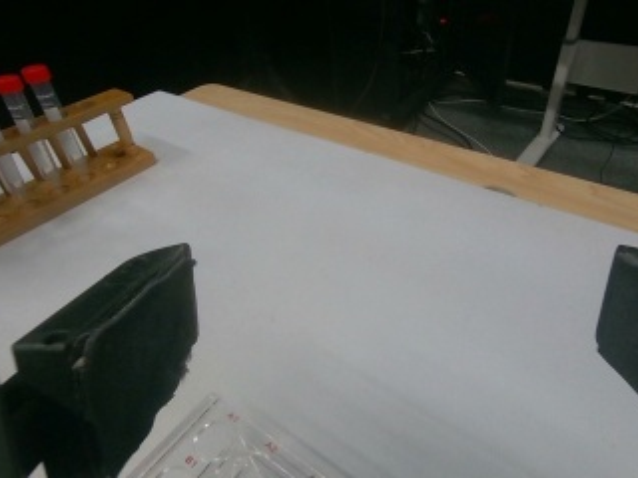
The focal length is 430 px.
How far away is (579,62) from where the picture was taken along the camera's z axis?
1.45 metres

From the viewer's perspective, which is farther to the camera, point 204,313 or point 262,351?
point 204,313

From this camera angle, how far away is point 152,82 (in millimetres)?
1450

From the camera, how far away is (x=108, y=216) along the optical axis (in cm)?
45.8

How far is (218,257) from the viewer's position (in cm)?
39.2

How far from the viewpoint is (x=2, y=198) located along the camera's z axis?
474 millimetres

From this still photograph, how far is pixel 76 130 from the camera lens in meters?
0.50

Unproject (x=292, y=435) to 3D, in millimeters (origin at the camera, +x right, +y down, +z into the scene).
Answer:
(-16, 119, 264)

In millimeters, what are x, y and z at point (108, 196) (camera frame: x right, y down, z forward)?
(-227, -47, 487)

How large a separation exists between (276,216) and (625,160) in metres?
1.61

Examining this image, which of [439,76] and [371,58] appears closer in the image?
[371,58]

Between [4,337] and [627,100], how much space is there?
2.20 meters

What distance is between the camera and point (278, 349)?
12.28 inches

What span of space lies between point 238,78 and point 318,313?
1.59m

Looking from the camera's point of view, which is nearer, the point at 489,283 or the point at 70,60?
the point at 489,283

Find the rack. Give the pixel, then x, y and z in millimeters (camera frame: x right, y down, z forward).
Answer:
[30, 188], at (-307, -54, 485)

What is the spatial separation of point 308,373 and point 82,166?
370 millimetres

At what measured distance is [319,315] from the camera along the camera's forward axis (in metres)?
0.33
